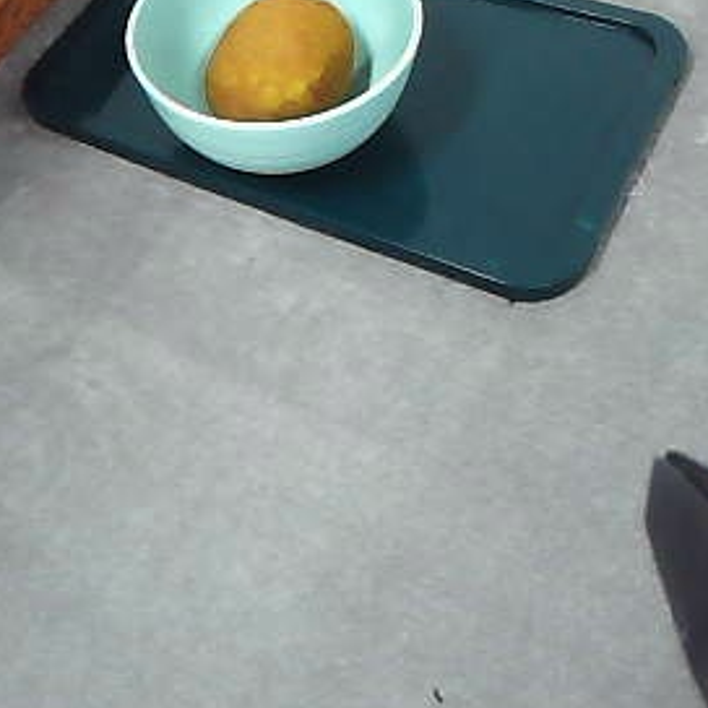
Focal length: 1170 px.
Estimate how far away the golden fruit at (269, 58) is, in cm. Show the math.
Real size ≈ 6.2 cm
Edge pixels: (209, 58), (355, 58)
Apparent size = 355 - 209 = 146 px
Depth = focal length · real size / apparent size = 1170 · 6.2 / 146 = 49.7 cm
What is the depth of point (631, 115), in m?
0.488
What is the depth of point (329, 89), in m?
0.474
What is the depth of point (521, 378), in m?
0.424
